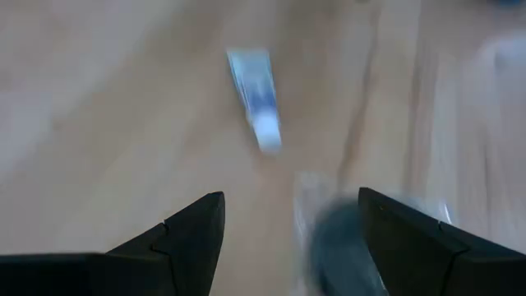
Can you tell me the distance from the gripper's fingers to the tube at column 256, row 100?
1. 50.9 cm
2. 11.9 cm
3. 31.4 cm
4. 19.3 cm
2
